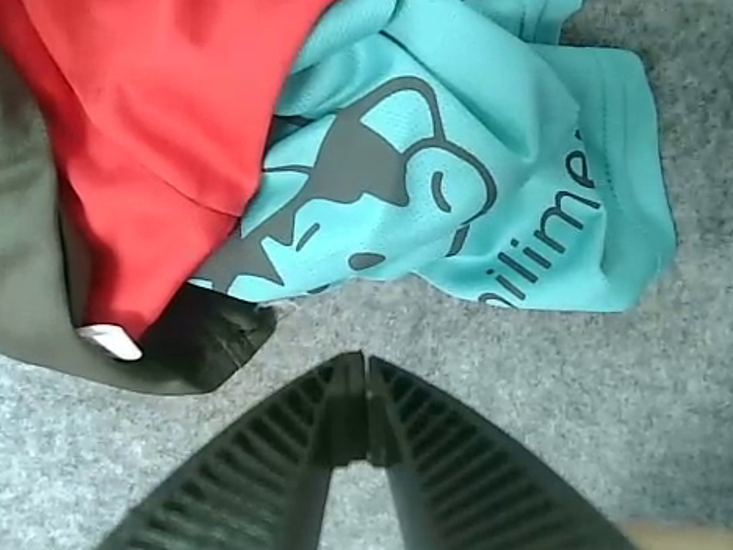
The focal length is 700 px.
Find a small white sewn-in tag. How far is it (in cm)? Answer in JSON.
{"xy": [113, 339], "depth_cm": 19.2}
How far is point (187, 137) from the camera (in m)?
0.183
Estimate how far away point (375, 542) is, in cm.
25.8
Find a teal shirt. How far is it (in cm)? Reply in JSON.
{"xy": [464, 151], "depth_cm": 17.8}
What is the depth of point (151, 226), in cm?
18.8
